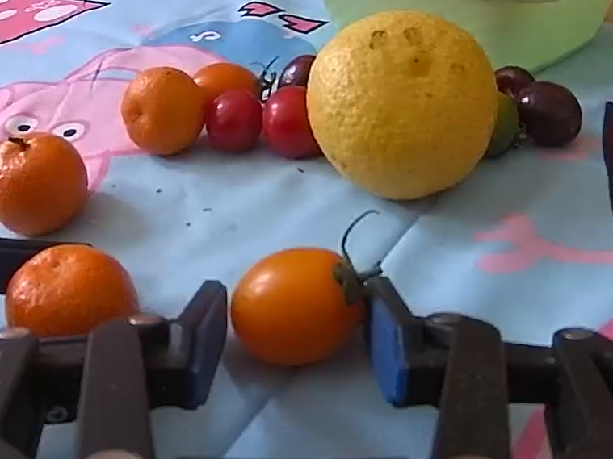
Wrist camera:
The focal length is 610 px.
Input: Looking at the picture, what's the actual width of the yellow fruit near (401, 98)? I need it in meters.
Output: 0.064 m
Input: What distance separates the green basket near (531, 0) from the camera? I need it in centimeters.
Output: 25.6 cm
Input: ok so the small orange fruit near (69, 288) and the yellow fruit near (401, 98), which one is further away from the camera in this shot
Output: The yellow fruit
